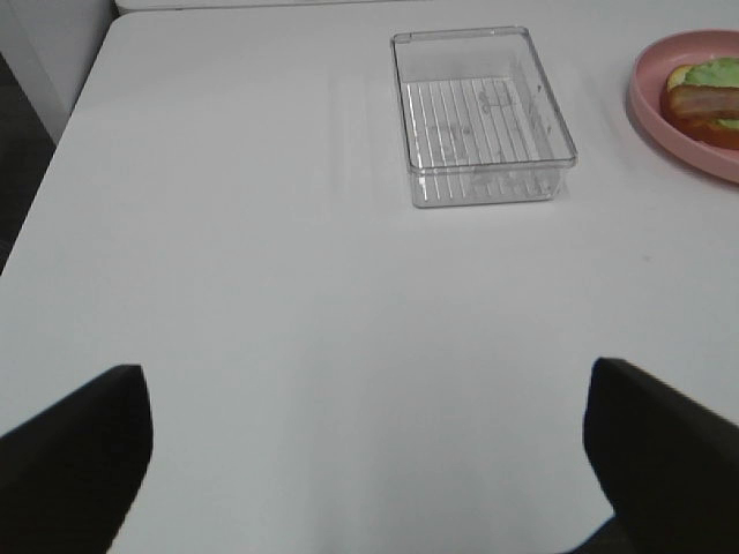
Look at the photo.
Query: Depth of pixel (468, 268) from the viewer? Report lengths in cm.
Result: Around 44.3 centimetres.
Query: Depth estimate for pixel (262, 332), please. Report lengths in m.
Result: Around 0.410 metres.
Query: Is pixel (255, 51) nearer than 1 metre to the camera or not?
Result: Yes.
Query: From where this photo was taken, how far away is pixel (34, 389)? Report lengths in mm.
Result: Around 386 millimetres.
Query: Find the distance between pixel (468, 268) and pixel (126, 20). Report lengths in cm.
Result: Around 51.2 centimetres.
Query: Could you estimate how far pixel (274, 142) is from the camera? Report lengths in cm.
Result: Around 53.8 centimetres.
